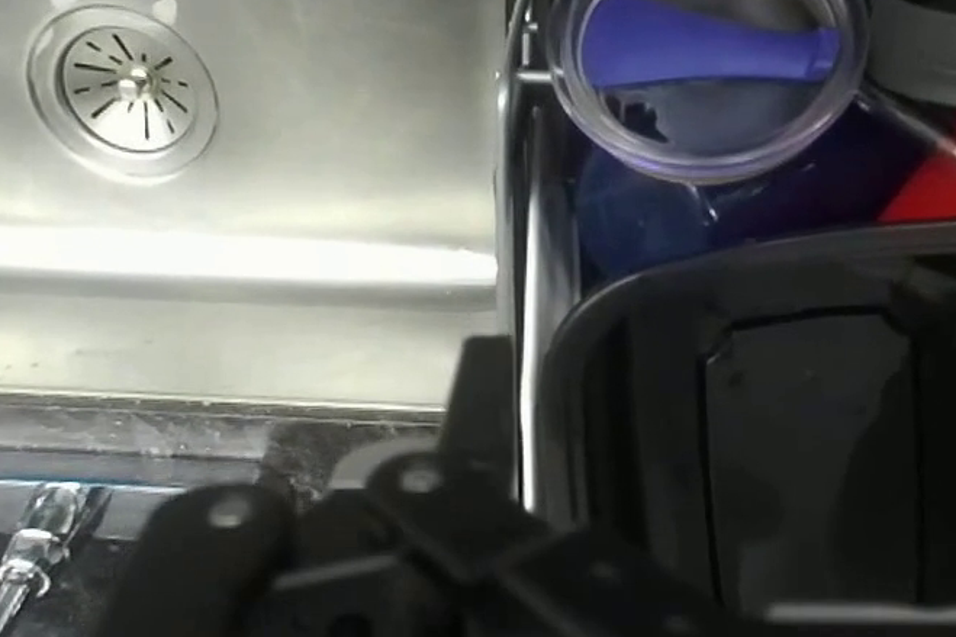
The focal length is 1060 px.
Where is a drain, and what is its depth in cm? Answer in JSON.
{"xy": [125, 99], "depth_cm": 66.5}
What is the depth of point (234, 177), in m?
0.691
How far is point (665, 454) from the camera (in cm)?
32.3
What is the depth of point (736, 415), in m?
0.318
